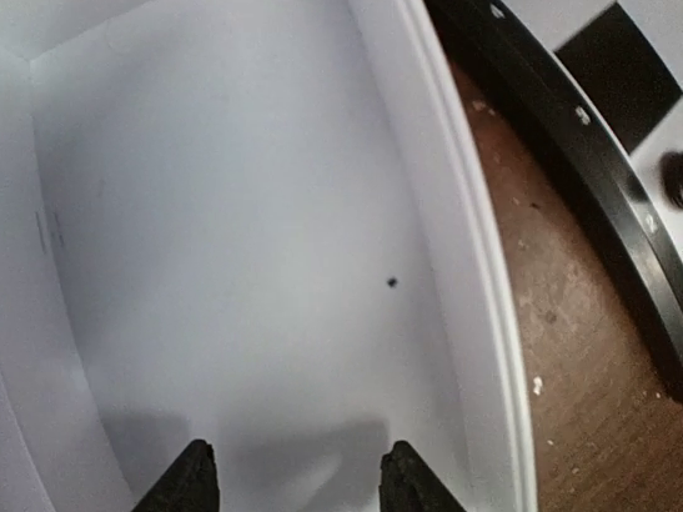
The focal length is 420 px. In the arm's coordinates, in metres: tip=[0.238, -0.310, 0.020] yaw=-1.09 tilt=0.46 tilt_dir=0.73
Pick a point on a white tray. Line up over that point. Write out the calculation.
White tray: pixel (187, 206)
Going straight down, the gripper lands at: (302, 448)
Gap right in the image ~ -0.029 m
Gap up in the image ~ 0.063 m
Image right, in the arm's axes = (cos(yaw), sin(yaw)) = (cos(-1.09), sin(-1.09)) = (0.462, -0.887)
Image up, in the arm's axes = (-sin(yaw), cos(yaw)) = (0.887, 0.462)
Move = gap right * image right + gap up * image up = -0.029 * (0.462, -0.887) + 0.063 * (0.887, 0.462) = (0.042, 0.055) m
Target = tip + move = (0.238, -0.310) + (0.042, 0.055) = (0.280, -0.255) m
Length of the move = sqrt(0.042**2 + 0.055**2) = 0.069 m
Lined up before the move (within 0.02 m)? 0.069 >= 0.02, so no
